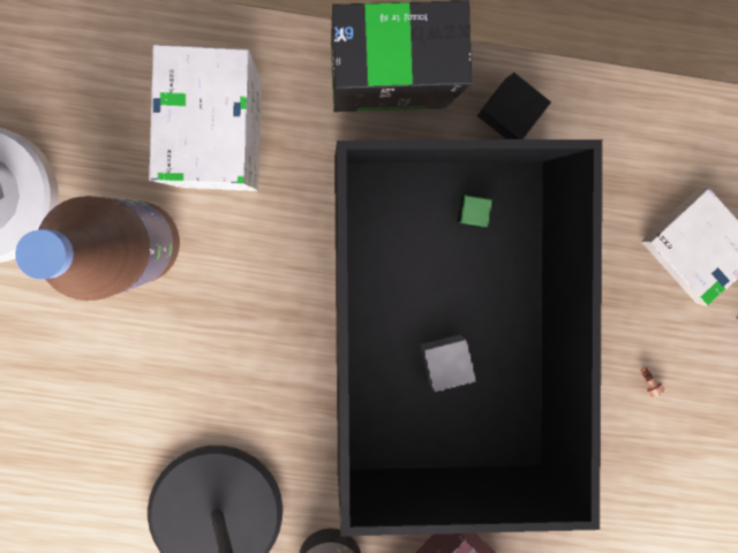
Query: I'd like the distance from the camera to the box located at <399, 54>. (in cm)
Result: around 70.9 cm
Query: How far away does the bolt located at <652, 384> sit from the point where this was shot? (in cm)
Result: around 88.7 cm
Query: From this vantage point, how far off is the bottle located at <99, 247>? (in cm)
Result: around 63.8 cm
Query: I want to know how far pixel <680, 366> is from the camera. (in cm)
Result: around 89.9 cm
Query: Pixel <367, 499> is how far from the camera? (in cm)
Result: around 79.1 cm
Query: Measure how far the bolt located at <652, 384> and the bottle located at <99, 247> are from each other. (in cm)
Result: around 52.6 cm
